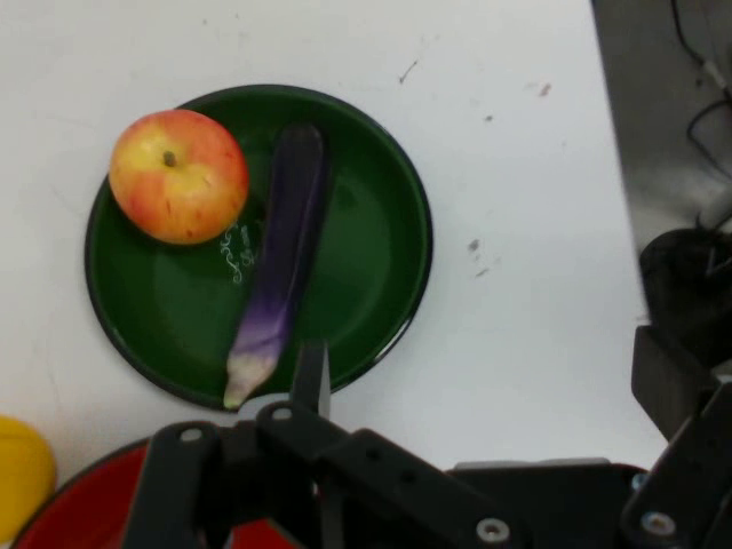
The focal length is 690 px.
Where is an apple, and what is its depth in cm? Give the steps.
Position in the image: (177, 174)
Endpoints: (109, 177), (247, 177)
Apparent size = 247 - 109 = 138 px
Real size ~ 8.1 cm
Distance = focal length * real size / apparent size = 690 * 8.1 / 138 = 40.5 cm
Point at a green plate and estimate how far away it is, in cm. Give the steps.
Position in the image: (372, 245)
Endpoints: (86, 273), (429, 213)
Apparent size = sqrt((429 - 86)**2 + (273 - 213)**2) = 348 px
Real size ~ 21.9 cm
Distance = focal length * real size / apparent size = 690 * 21.9 / 348 = 43.4 cm
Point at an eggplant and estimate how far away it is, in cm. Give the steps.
Position in the image: (280, 276)
Endpoints: (251, 396), (313, 125)
Apparent size = sqrt((313 - 251)**2 + (396 - 125)**2) = 278 px
Real size ~ 18.1 cm
Distance = focal length * real size / apparent size = 690 * 18.1 / 278 = 44.9 cm
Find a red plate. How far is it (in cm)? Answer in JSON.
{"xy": [69, 520], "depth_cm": 38.9}
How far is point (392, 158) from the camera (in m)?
0.455
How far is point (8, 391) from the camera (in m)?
0.447
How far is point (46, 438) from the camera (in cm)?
43.7
